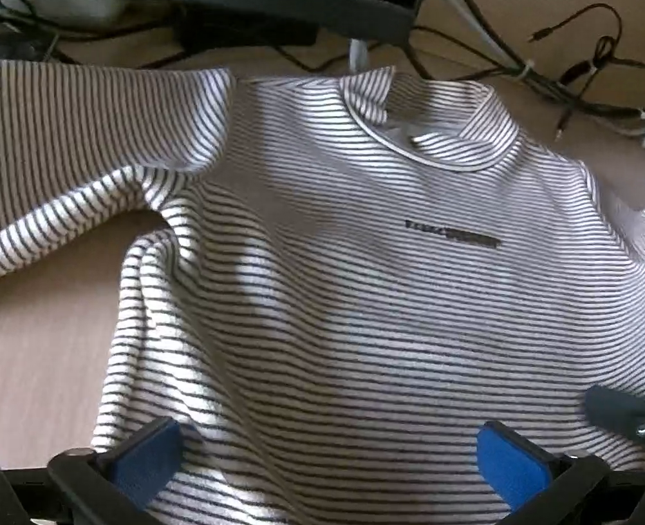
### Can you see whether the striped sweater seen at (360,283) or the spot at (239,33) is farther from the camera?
the spot at (239,33)

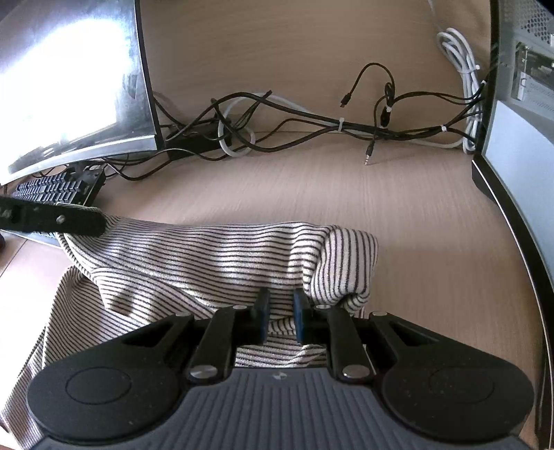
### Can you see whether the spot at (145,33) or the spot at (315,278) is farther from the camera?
the spot at (145,33)

